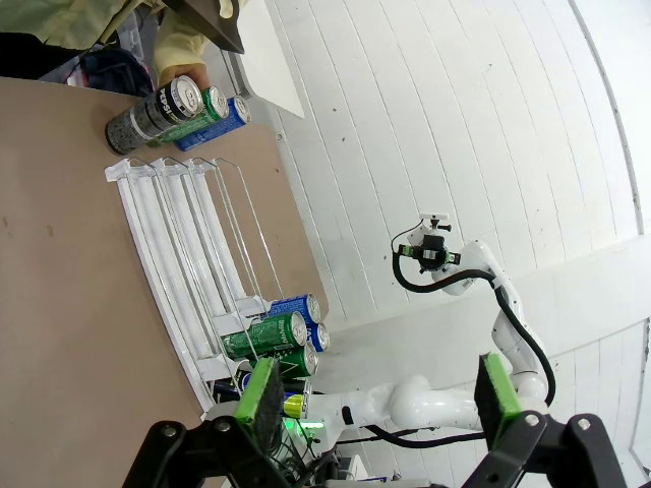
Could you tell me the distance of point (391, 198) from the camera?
1.942 meters

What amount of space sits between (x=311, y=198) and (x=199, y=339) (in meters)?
1.595

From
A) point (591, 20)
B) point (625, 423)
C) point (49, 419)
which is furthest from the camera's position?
point (625, 423)

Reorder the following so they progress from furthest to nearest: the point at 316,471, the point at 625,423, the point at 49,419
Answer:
the point at 625,423
the point at 316,471
the point at 49,419

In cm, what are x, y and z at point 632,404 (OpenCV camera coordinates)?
(219.3, 103.7, 189.9)

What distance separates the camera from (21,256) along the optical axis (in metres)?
0.275

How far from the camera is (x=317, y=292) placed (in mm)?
1081

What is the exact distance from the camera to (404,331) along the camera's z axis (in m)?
2.036

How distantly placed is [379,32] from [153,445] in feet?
6.871

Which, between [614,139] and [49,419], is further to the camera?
[614,139]

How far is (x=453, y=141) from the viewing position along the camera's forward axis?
1792 mm

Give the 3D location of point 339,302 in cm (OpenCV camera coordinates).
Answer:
(4.1, 23.6, 215.2)

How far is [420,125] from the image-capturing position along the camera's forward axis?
1.807 m

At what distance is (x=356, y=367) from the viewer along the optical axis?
6.995 ft

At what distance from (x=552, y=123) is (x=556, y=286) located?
0.912 m

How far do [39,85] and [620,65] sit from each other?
2.501 m

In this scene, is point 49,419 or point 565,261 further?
point 565,261

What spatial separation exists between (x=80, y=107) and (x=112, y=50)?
1.339 metres

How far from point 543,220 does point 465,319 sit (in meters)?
0.712

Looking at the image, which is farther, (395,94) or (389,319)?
(389,319)

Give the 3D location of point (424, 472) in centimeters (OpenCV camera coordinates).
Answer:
(67.6, 153.5, 233.2)

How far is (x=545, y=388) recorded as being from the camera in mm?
850

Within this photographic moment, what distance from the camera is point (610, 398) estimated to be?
192.7cm
